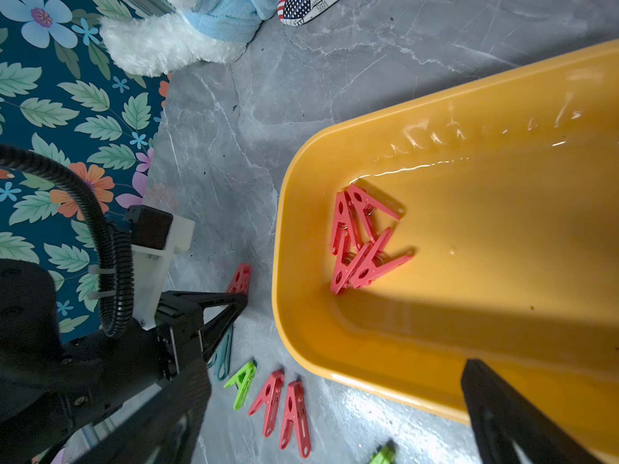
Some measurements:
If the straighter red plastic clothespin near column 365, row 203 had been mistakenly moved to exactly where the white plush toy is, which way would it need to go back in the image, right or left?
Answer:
right
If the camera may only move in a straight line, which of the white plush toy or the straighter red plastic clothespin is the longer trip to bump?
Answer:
the white plush toy
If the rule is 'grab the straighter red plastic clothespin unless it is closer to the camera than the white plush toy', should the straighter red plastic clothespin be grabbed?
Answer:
no
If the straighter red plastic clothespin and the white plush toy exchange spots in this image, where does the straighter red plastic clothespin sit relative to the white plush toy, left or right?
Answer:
left
